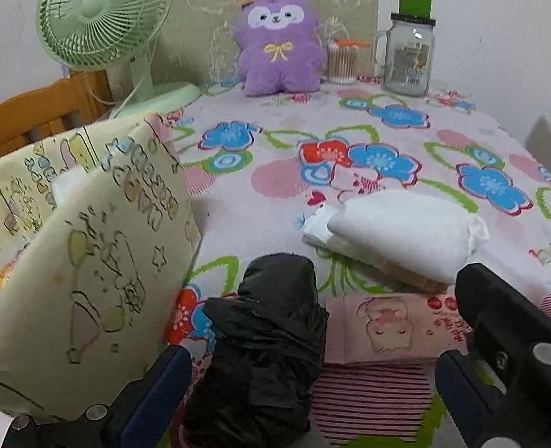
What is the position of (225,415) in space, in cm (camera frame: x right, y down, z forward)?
(-2.0, 6.8, 9.6)

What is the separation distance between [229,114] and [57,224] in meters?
0.357

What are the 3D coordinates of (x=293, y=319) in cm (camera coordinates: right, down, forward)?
(0.7, 4.1, 12.7)

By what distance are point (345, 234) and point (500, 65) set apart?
673mm

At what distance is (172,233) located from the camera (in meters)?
0.168

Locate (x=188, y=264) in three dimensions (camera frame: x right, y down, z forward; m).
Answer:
(-0.056, 0.025, 0.191)

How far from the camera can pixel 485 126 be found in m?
0.362

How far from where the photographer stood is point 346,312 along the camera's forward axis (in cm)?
15.5

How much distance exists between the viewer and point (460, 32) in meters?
0.464

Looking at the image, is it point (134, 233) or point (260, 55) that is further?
point (260, 55)

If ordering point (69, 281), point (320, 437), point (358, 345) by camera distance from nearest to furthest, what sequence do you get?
point (69, 281)
point (320, 437)
point (358, 345)

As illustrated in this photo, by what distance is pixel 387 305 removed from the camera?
0.495 ft

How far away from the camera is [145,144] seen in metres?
0.140

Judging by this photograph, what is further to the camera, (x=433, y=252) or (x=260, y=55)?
(x=260, y=55)

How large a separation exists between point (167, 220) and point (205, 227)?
6.5 cm

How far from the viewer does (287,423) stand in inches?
3.92

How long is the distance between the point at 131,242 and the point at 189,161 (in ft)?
0.656

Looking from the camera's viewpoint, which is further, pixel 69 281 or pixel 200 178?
pixel 200 178

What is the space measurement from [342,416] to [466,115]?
45.4 centimetres

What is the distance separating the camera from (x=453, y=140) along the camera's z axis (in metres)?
0.316

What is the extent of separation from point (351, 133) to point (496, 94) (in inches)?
19.76

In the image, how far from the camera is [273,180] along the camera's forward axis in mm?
265

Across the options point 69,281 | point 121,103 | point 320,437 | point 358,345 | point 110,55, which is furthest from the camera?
point 121,103
